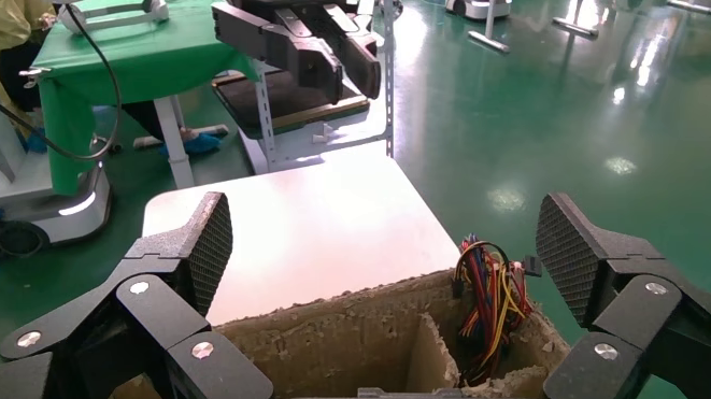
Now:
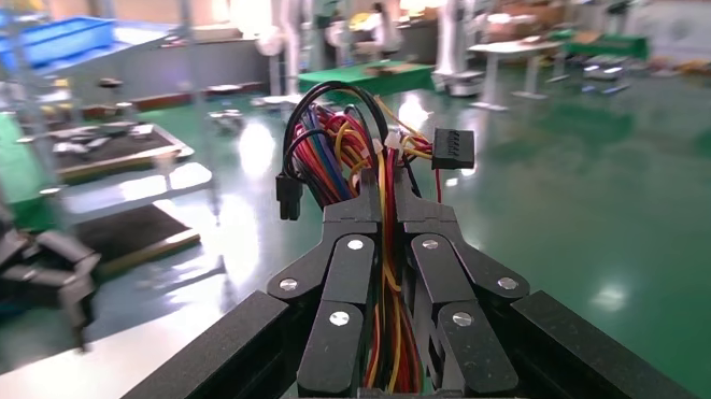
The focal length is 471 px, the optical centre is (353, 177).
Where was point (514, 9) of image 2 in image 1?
out of view
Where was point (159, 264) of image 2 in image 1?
[329, 123]
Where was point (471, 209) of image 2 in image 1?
[650, 118]
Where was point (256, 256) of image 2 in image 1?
[409, 135]
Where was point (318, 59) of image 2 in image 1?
out of view
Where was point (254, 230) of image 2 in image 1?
[408, 111]
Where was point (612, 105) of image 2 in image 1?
out of view
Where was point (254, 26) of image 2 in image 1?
out of view
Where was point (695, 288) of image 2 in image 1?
out of view
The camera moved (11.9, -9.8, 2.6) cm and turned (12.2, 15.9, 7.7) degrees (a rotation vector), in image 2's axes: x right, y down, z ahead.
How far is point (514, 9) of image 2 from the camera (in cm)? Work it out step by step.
Match in image 1: out of view, so can't triangulate
Depth ≈ 587.4 cm
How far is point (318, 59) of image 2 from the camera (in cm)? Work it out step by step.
Match in image 1: out of view, so can't triangulate
Depth ≈ 509.8 cm
